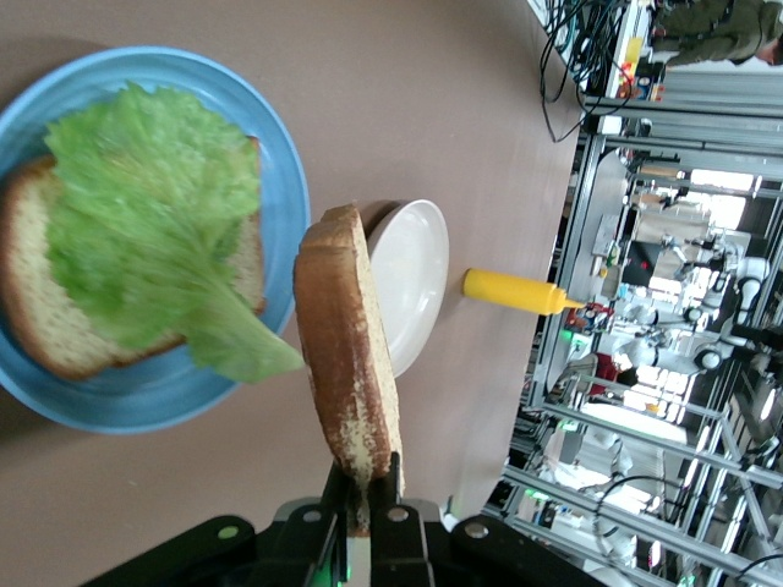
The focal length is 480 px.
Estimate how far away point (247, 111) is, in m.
0.285
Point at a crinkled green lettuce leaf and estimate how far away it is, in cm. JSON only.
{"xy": [159, 176], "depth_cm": 22.3}
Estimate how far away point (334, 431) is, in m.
0.127
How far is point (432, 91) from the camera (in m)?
0.530
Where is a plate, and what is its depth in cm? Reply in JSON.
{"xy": [153, 394], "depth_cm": 27.6}
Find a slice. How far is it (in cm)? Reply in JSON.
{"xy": [338, 312], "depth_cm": 12.3}
